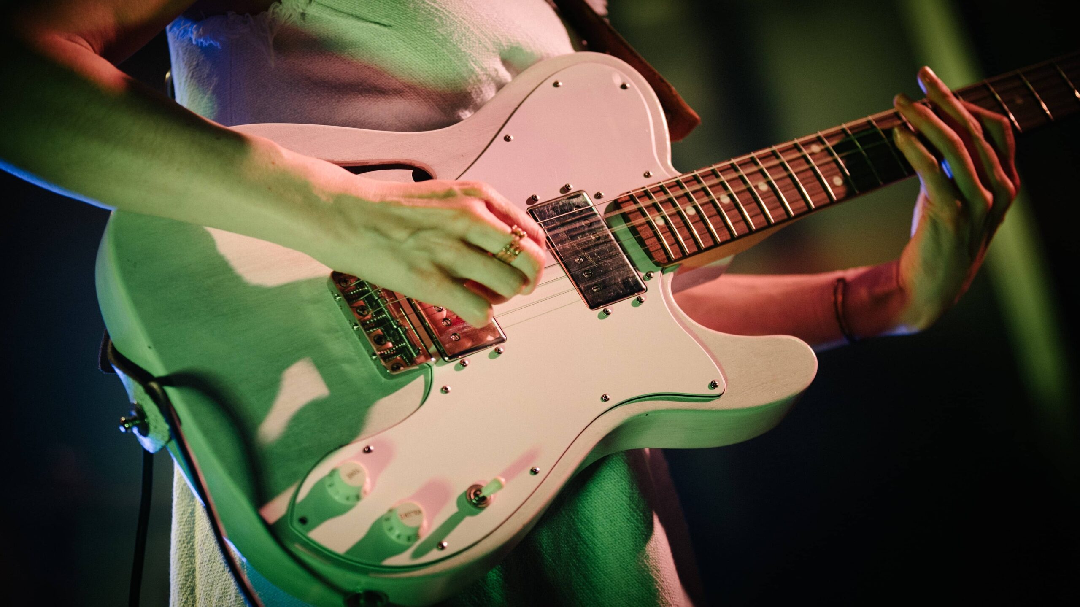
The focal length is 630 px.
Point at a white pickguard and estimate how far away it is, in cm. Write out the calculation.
Location: (515, 411)
Edges: (317, 540), (668, 313)
Apparent size = sqrt((668 - 317)^2 + (540 - 313)^2) = 418 px
Physical size ≈ 23.2 cm
Distance = focal length * physical size / apparent size = 630 * 23.2 / 418 = 35.0 cm
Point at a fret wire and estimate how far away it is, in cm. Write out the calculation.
Location: (654, 227)
Edges: (632, 192), (673, 260)
Apparent size = sqrt((673 - 632)^2 + (260 - 192)^2) = 79 px
Physical size ≈ 5.3 cm
Distance = focal length * physical size / apparent size = 630 * 5.3 / 79 = 42.3 cm
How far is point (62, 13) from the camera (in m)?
0.313
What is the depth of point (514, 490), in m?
0.327
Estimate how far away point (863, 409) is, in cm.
62.8
